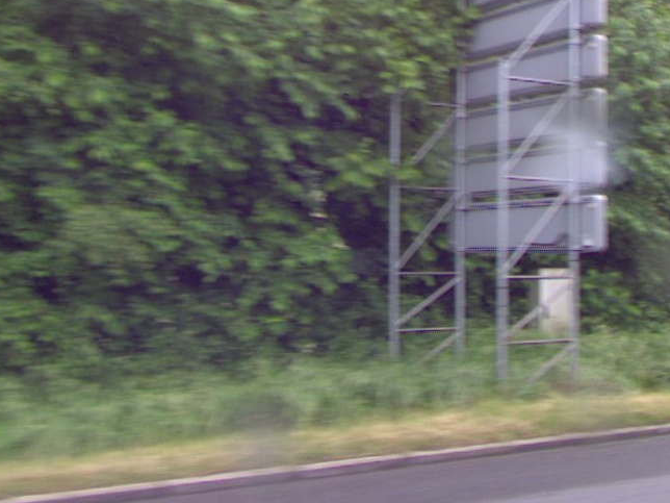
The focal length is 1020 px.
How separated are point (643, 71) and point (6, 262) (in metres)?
9.36

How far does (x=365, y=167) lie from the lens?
11917 mm

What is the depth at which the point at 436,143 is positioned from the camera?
42.6 ft

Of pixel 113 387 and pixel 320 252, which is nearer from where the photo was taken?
pixel 113 387

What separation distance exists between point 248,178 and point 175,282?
1728mm

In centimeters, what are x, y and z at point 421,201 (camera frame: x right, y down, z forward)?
(114, -64, 1366)

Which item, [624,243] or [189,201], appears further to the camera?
[624,243]

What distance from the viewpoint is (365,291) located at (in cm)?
1353

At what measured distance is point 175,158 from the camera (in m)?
10.7

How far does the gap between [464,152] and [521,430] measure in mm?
6343

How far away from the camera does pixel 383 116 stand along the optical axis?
528 inches

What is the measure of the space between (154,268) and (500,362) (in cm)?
386

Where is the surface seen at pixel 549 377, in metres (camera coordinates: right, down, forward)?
(2.31, 1.30, 11.23)

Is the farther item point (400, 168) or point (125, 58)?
point (400, 168)

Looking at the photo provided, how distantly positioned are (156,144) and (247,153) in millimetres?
1490

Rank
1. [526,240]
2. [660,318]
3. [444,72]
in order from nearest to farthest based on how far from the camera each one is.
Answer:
[526,240] → [444,72] → [660,318]

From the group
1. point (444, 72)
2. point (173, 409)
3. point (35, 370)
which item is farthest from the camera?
point (444, 72)

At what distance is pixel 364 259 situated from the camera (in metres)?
13.0

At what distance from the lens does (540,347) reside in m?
13.3

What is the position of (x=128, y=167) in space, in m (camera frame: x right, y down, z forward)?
(-2.22, -0.86, 10.85)

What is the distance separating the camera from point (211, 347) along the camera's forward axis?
11236 millimetres

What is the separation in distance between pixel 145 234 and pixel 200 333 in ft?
5.80

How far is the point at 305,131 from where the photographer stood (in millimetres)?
11798
